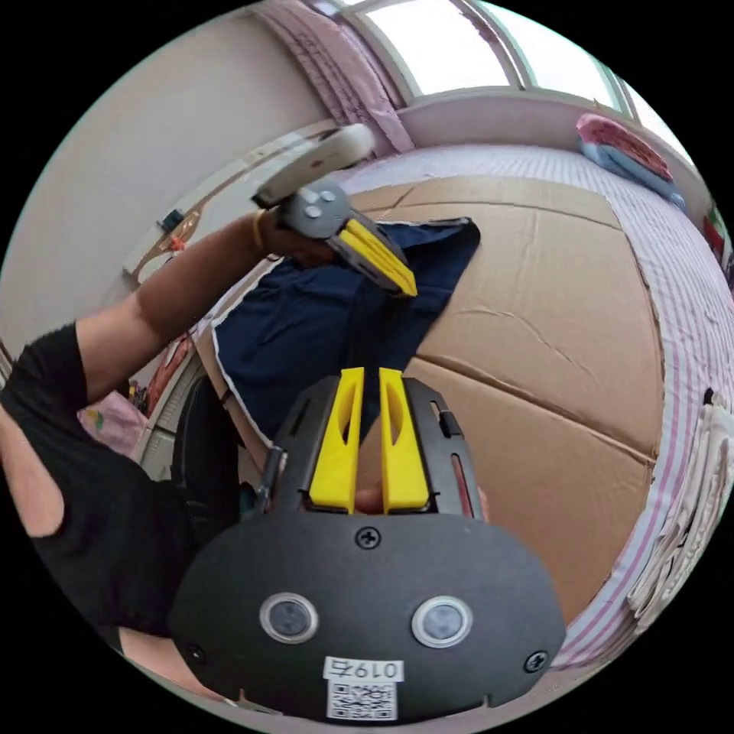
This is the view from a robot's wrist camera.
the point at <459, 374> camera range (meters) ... 0.288
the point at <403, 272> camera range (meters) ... 0.291
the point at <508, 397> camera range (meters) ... 0.243
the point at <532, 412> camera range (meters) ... 0.220
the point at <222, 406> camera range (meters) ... 0.709
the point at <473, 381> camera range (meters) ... 0.274
